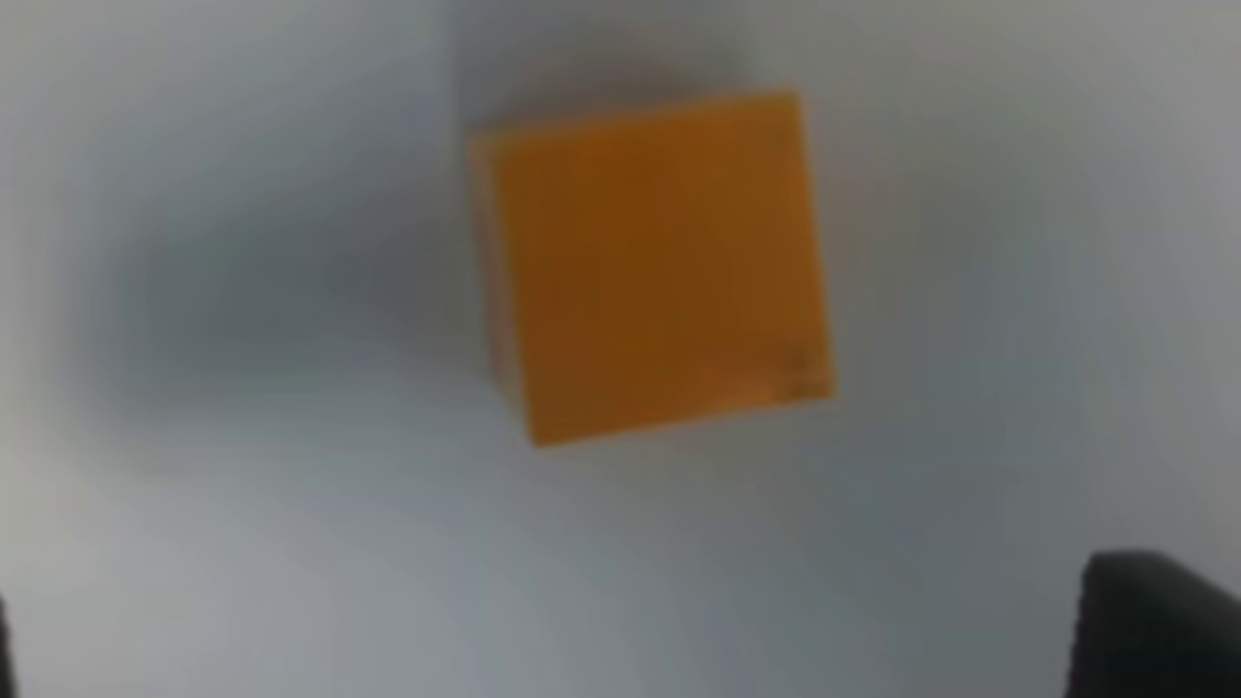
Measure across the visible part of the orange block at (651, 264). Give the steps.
Actual span ≈ 3.9 cm
Endpoints: (630, 114), (674, 420)
Apparent span = √((674 − 630)² + (420 − 114)²) = 309 px
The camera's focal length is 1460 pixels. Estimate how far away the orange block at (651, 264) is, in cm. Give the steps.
Depth = focal length × actual span ÷ apparent span = 1460 × 3.9 ÷ 309 = 18.4 cm
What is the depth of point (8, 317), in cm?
21.5
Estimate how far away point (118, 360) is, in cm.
21.7
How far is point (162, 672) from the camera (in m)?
0.22
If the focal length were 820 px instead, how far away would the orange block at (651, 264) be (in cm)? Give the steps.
Depth = focal length × actual span ÷ apparent span = 820 × 3.9 ÷ 309 = 10.3 cm
